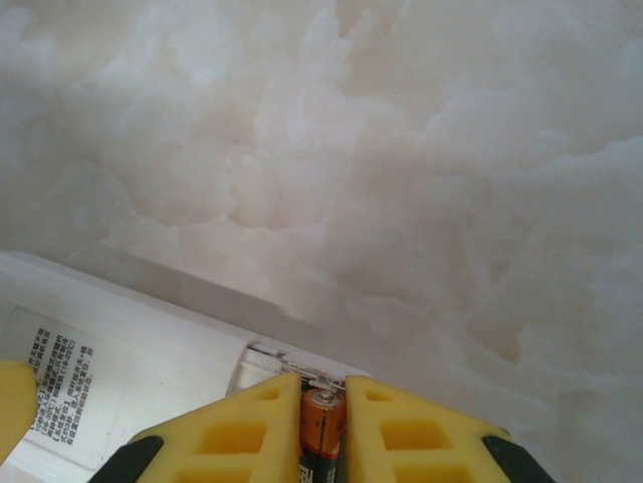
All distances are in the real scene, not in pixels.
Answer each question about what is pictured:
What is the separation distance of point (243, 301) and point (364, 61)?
0.256 feet

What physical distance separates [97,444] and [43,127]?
0.11 m

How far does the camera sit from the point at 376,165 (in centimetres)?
11.1

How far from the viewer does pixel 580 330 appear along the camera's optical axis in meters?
0.09

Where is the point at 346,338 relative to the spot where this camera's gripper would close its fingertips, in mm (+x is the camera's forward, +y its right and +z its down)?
(13, 6, -10)

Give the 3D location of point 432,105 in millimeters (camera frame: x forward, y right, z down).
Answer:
(109, 31, -39)

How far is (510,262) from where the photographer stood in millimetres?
100

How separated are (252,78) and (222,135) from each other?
2.0 centimetres

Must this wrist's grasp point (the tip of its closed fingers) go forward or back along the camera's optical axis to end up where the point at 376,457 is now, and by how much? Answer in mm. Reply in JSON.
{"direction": "back", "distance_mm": 35}

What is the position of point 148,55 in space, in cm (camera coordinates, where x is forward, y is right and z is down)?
(13.3, -5.9, -6.4)

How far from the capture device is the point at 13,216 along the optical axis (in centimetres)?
13.7

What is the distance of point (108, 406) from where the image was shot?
10.0 cm

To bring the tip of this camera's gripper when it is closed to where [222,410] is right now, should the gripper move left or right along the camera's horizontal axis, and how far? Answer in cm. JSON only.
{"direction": "left", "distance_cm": 1.9}

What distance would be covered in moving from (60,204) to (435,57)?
0.423 feet

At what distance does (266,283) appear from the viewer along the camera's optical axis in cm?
11.3

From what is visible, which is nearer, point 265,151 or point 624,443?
point 624,443

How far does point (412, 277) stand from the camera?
0.10 m

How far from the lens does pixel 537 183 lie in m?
0.10

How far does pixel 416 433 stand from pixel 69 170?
5.32 inches

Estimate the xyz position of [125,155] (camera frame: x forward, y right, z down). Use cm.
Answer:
(13.0, -6.5, -3.0)

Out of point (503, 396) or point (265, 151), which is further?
point (265, 151)

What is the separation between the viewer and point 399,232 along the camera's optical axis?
107 mm

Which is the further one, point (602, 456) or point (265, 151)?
point (265, 151)

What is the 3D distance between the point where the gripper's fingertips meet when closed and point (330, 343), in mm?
17
